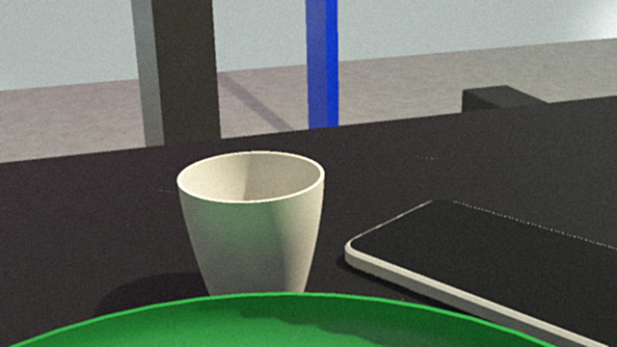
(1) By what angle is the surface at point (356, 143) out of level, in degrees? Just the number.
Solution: 0
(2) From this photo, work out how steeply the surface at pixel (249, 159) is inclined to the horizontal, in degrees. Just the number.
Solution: 87
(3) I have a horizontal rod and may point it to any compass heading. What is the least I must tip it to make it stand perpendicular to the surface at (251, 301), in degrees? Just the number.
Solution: 4
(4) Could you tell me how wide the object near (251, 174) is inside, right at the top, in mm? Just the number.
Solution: 53
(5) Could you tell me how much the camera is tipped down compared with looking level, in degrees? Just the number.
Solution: 20
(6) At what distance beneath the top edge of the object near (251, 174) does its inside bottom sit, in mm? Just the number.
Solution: 45
